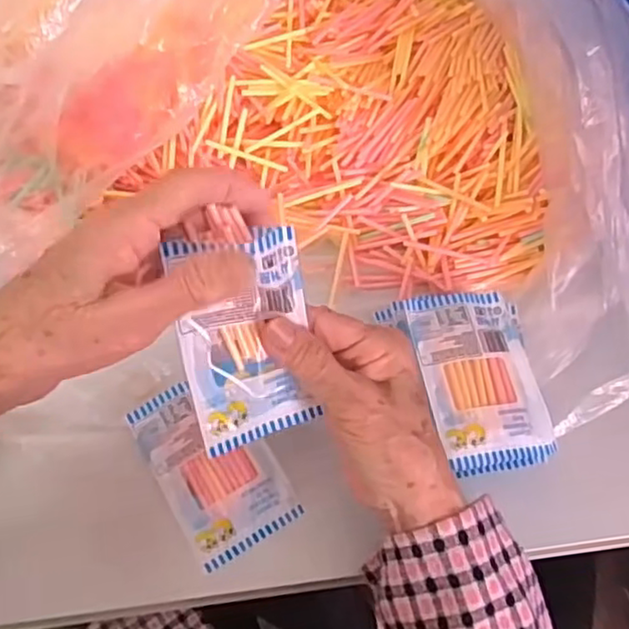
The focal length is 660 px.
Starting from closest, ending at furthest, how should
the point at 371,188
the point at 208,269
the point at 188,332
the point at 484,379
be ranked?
the point at 208,269 → the point at 188,332 → the point at 484,379 → the point at 371,188

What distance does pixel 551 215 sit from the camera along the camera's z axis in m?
0.428

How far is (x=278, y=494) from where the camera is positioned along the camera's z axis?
14.91 inches

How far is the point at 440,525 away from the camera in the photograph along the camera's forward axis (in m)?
0.310

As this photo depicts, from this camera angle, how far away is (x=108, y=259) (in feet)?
0.828

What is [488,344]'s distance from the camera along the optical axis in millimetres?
392

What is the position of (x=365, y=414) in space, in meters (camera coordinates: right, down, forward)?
(0.023, 0.045, 0.297)

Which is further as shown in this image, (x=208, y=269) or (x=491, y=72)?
(x=491, y=72)

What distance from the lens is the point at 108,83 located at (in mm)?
463

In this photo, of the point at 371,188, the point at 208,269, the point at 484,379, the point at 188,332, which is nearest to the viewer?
the point at 208,269

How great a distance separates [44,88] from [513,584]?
1.247 feet

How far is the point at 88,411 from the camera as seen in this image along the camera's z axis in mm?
390

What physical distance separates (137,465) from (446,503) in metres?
0.187

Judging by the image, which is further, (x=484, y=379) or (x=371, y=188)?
(x=371, y=188)

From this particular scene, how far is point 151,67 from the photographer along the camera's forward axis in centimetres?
46.8

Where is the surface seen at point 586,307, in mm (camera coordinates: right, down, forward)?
(176, -5, 423)

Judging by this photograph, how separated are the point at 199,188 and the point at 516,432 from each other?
8.67 inches

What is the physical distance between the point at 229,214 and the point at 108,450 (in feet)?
0.593

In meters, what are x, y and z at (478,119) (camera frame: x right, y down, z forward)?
(0.114, -0.136, 0.457)

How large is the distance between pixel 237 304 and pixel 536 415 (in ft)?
0.628

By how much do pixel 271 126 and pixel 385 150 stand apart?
88 millimetres

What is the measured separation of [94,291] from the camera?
25.1 centimetres

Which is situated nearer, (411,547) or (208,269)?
(208,269)
